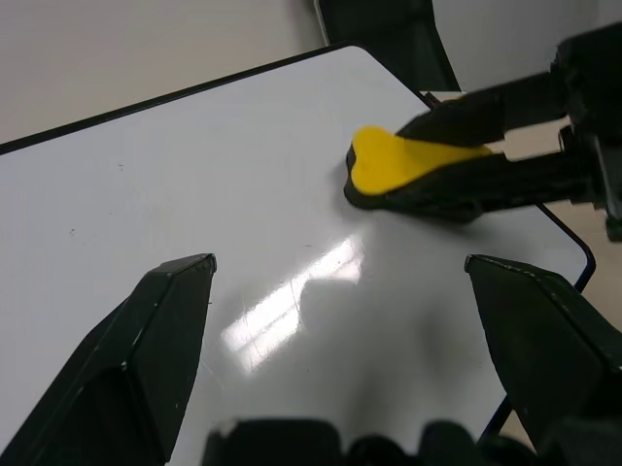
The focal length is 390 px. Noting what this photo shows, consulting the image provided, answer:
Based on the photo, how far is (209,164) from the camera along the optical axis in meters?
0.168

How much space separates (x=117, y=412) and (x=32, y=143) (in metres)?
0.133

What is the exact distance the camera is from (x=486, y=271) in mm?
98

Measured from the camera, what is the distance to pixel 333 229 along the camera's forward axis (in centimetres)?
17.2

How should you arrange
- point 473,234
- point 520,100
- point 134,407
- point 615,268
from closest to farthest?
point 134,407
point 520,100
point 473,234
point 615,268

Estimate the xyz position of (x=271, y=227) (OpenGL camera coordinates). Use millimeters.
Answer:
(-16, 4, -162)

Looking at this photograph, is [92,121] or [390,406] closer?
[390,406]

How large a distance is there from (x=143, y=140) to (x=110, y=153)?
0.049ft

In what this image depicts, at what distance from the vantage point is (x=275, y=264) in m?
0.153

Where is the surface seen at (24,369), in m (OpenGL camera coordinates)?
(-0.082, -0.038, -0.110)

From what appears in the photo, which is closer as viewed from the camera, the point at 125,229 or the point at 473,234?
the point at 125,229

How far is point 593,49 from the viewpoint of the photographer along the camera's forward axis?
0.123 metres

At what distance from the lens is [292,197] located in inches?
6.83

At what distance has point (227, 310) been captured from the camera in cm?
13.8

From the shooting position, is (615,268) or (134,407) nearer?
(134,407)

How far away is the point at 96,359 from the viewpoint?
59 millimetres

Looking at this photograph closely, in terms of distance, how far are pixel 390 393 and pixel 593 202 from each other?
0.102 m

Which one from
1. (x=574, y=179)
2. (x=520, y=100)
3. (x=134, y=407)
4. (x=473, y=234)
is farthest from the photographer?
(x=473, y=234)

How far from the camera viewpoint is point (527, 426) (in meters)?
0.077

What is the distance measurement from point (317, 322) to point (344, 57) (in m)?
0.184

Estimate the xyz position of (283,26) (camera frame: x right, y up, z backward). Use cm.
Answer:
(-5.4, 43.3, -77.7)

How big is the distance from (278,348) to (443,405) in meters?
0.065
